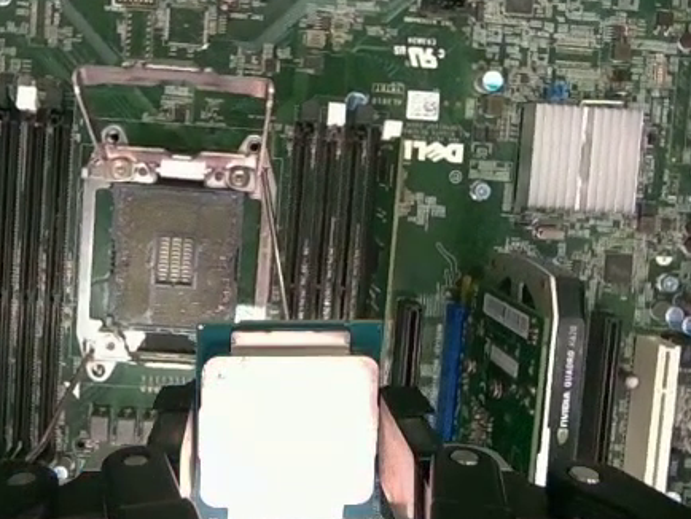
### Would the finned silver heatsink be right of centre in a horizontally flipped copy of this image?
[A] yes
[B] no
[B] no

### Does dragging the motherboard seen at 231,117 leftward take it away from the middle of the image?
[A] no
[B] yes
[B] yes

